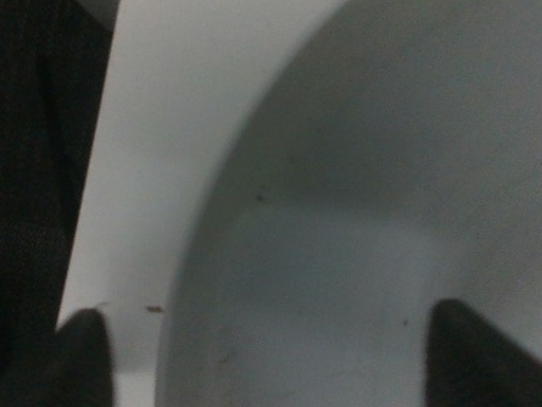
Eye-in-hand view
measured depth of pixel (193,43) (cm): 13.6
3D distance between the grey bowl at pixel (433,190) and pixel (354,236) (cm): 2.0
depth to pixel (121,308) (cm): 13.8
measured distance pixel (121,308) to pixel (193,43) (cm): 5.8
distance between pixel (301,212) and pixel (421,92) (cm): 3.7
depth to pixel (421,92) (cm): 14.2
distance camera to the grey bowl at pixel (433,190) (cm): 14.4
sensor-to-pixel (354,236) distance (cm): 14.3
